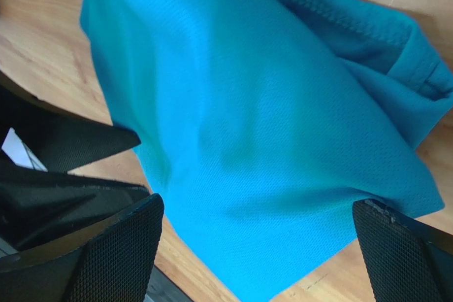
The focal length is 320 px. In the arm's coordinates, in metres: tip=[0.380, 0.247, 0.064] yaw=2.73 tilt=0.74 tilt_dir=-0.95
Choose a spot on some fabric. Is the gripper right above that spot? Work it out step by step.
Fabric: at (281, 86)
Where the gripper would land: (276, 181)
Offset right in the image ≈ 0.000 m
Offset up in the image ≈ 0.048 m
Image right, in the arm's axes = (cos(yaw), sin(yaw)) = (cos(2.73), sin(2.73)) = (-0.916, 0.400)
Image up, in the arm's axes = (-sin(yaw), cos(yaw)) = (-0.400, -0.916)
Move = offset right * image right + offset up * image up = 0.000 * (-0.916, 0.400) + 0.048 * (-0.400, -0.916) = (-0.019, -0.044) m
New position = tip + move = (0.380, 0.247) + (-0.019, -0.044) = (0.361, 0.203) m
Length of the move = sqrt((-0.019)^2 + (-0.044)^2) = 0.048 m
Lined up (within 0.02 m)? 0.048 >= 0.02, so no
